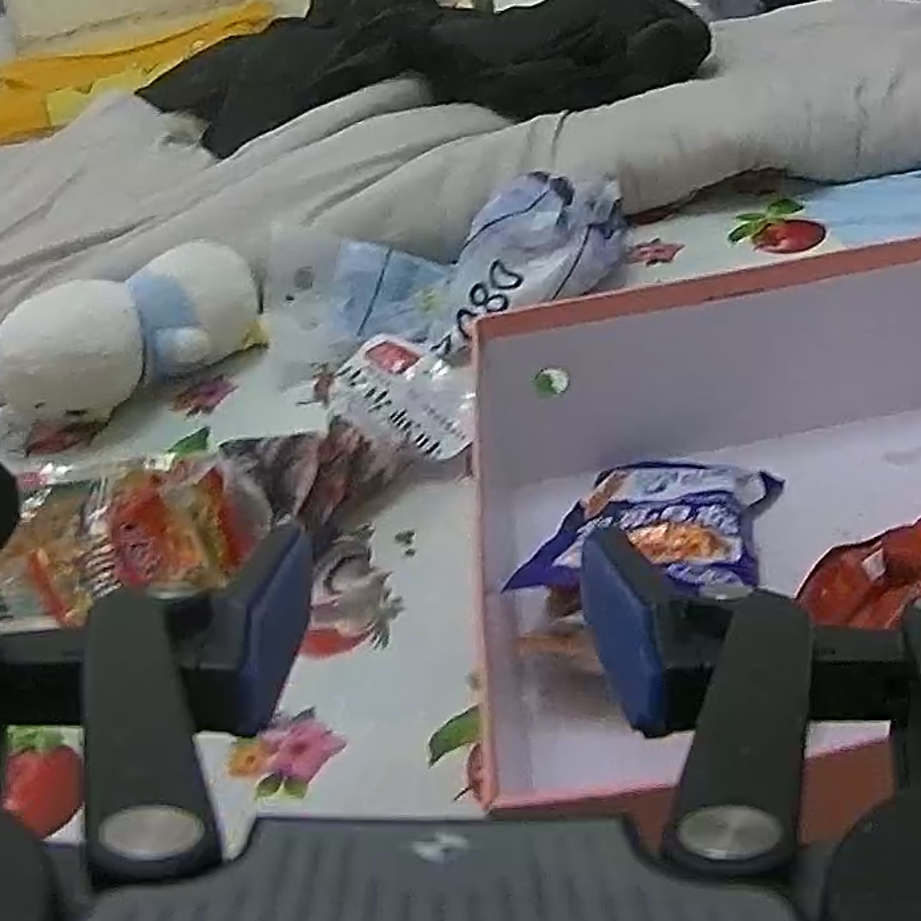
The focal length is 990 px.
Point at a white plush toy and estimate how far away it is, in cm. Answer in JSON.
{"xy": [77, 346], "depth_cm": 70.7}
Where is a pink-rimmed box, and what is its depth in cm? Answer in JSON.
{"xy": [904, 382], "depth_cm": 55.6}
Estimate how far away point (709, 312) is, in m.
0.54
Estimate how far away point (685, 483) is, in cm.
50.9
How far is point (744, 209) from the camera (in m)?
0.88
